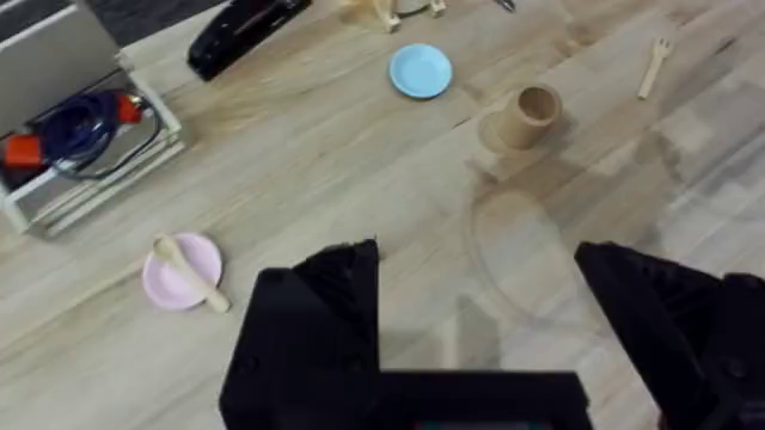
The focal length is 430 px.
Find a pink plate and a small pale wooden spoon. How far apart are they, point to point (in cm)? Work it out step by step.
Pink plate: at (171, 293), depth ≈ 45.1 cm
Small pale wooden spoon: at (169, 251), depth ≈ 45.8 cm
Offset across the image ≈ 4.3 cm
Depth offset = 45.8 − 45.1 = 0.7 cm
Straight-line distance = √(offset across the image² + depth offset²) = √(4.3² + 0.7²) = 4.4 cm
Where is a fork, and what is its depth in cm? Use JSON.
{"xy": [662, 45], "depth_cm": 59.7}
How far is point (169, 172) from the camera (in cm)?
49.8
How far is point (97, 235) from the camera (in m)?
0.470
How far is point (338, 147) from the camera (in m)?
0.522
